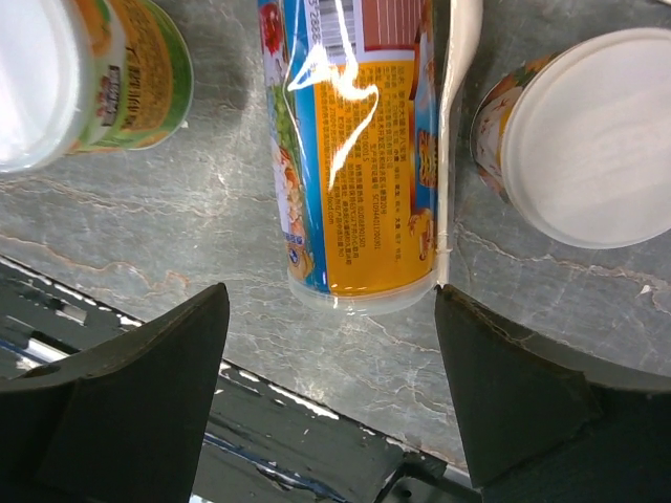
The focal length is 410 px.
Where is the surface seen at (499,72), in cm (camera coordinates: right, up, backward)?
(7.5, 8.2, -18.6)

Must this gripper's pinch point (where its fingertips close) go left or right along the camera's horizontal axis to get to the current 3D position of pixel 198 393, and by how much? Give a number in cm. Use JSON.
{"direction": "left", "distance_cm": 3.8}

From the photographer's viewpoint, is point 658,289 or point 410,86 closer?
point 410,86

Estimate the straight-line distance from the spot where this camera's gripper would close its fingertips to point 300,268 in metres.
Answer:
0.022

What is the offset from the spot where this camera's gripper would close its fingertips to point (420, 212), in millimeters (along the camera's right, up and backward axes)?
(34, 32, -7)

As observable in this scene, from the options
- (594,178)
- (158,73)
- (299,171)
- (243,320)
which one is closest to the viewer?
(594,178)

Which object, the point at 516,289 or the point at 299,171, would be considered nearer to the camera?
the point at 299,171

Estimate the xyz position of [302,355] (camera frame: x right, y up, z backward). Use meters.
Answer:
(-0.020, -0.062, -0.247)

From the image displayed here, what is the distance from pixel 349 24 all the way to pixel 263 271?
0.140 metres

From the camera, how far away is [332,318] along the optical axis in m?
0.236

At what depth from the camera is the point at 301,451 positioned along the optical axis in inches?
10.57

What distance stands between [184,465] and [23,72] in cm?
12.6

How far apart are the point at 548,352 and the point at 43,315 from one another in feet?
0.949

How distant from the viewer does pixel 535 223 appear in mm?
136

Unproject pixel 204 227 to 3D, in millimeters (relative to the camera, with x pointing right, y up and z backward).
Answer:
(-73, 14, -228)

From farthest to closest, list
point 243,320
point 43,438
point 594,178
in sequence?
point 243,320 > point 594,178 > point 43,438

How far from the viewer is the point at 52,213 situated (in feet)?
0.775

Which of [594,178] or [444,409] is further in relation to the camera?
[444,409]

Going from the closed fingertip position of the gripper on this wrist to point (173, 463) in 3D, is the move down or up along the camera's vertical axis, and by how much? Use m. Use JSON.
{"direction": "down", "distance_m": 0.035}

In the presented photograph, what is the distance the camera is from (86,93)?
0.432ft

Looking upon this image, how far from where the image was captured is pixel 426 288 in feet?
0.554

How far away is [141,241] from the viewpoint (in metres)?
0.235

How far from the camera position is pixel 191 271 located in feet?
0.779

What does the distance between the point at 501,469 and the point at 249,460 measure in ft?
0.732

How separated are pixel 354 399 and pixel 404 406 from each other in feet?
0.100

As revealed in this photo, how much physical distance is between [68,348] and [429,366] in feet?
0.756

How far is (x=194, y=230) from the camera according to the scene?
229 millimetres
